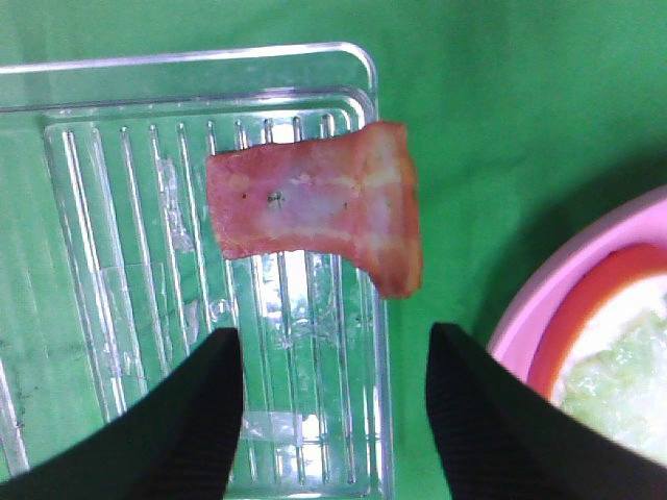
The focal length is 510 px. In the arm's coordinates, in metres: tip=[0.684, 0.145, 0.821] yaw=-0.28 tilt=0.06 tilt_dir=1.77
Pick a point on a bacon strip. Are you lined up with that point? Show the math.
Bacon strip: at (337, 195)
Spot straight below the gripper: (334, 251)
Gap right in the image ≈ 0.001 m
Gap up in the image ≈ 0.021 m
Image right, in the arm's axes = (cos(yaw), sin(yaw)) = (cos(-0.28), sin(-0.28)) = (0.961, -0.276)
Image up, in the arm's axes = (-sin(yaw), cos(yaw)) = (0.276, 0.961)
Move = gap right · image right + gap up · image up = 0.001 · (0.961, -0.276) + 0.021 · (0.276, 0.961) = (0.007, 0.020) m
Goal = tip + move = (0.684, 0.145) + (0.007, 0.020) = (0.691, 0.165) m
Distance to move = √(0.007² + 0.020²) = 0.021 m
Lined up (within 0.02 m)? 0.021 ≥ 0.02, so no
